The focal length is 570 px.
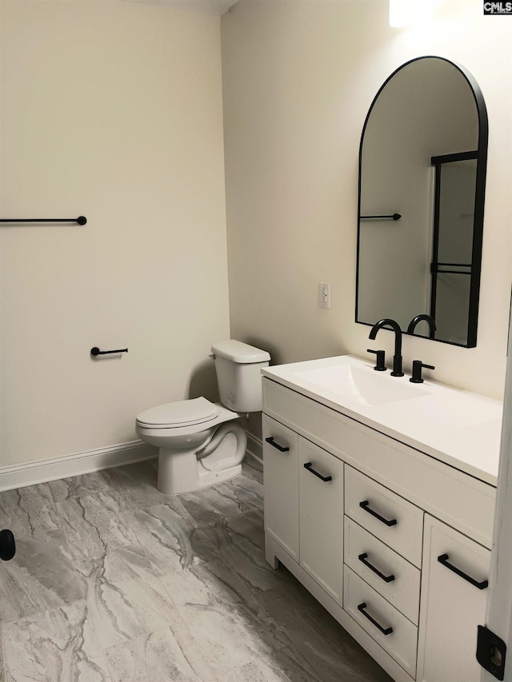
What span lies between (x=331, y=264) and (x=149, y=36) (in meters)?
1.68

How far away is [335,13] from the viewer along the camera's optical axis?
2297 millimetres

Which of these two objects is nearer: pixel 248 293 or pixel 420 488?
pixel 420 488

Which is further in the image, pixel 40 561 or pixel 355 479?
pixel 40 561

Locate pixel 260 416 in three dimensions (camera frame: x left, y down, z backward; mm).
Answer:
(-26, 444, -3348)

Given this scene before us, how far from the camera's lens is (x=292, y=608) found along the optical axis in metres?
2.06

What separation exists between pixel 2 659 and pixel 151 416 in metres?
1.27

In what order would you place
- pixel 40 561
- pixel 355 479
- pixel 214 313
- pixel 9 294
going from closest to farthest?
pixel 355 479
pixel 40 561
pixel 9 294
pixel 214 313

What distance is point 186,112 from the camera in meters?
3.24

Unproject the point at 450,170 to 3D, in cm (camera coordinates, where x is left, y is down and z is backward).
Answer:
(-63, -56, -187)

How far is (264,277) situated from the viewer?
308 centimetres

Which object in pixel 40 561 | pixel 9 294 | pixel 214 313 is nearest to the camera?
pixel 40 561

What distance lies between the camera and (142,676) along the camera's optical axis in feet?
5.79

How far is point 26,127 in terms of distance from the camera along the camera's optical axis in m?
2.85

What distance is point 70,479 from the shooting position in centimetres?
319

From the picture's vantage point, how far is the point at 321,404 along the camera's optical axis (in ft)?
6.05

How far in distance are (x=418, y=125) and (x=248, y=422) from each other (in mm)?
2031

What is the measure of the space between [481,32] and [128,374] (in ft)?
7.88

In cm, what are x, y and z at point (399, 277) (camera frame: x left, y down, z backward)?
(-54, -24, -214)

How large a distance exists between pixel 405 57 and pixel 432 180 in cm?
45

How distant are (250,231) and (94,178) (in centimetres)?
88

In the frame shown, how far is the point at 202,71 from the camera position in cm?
325
